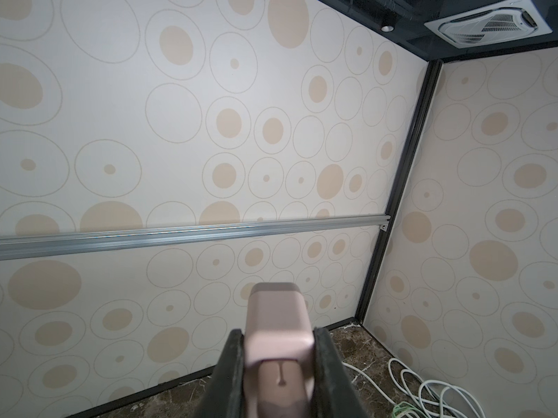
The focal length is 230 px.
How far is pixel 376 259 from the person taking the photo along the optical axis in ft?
3.129

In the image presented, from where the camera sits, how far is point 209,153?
52.1 centimetres

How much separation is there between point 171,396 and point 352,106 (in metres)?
0.887

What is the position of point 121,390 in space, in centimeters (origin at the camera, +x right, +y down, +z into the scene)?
(-41.0, 44.3, 60.5)

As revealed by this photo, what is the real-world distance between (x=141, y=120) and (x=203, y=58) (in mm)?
164

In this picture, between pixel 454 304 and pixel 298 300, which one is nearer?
pixel 298 300

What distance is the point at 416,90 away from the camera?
77.7cm

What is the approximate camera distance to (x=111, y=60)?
1.290ft

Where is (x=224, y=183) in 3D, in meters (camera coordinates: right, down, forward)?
(-0.132, -0.058, 0.561)

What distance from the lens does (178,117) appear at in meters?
0.468

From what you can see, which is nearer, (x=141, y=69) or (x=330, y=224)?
(x=141, y=69)

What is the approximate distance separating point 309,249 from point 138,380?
1.928ft

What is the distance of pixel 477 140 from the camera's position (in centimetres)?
68.2

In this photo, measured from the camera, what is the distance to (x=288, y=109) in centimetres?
57.8

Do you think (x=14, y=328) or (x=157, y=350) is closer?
(x=14, y=328)

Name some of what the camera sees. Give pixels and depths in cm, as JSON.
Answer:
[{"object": "pink plug", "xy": [278, 322], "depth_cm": 8.3}]

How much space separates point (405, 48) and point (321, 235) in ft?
1.929

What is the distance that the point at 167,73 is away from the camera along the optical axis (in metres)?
0.436
